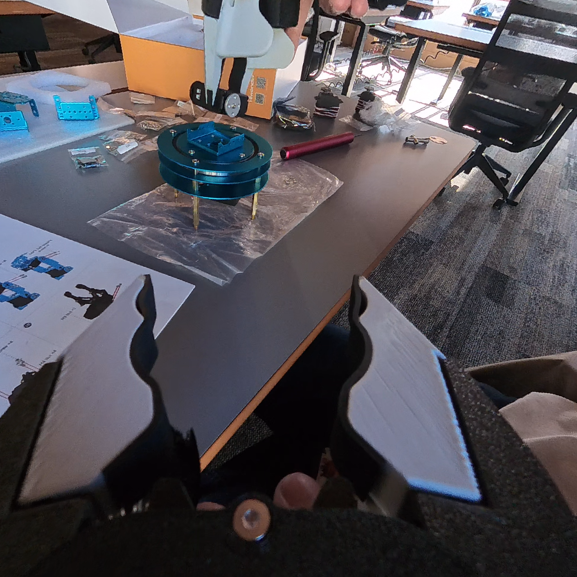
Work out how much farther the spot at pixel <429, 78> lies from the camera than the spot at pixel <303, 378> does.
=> 3970 mm
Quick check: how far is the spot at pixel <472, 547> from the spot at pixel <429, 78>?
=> 5292 mm
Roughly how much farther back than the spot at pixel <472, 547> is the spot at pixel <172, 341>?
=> 203 mm
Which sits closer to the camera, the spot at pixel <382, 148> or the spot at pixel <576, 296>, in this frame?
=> the spot at pixel <382, 148>
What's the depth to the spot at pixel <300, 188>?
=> 469 mm
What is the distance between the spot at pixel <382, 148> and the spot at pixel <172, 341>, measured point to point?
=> 540 mm
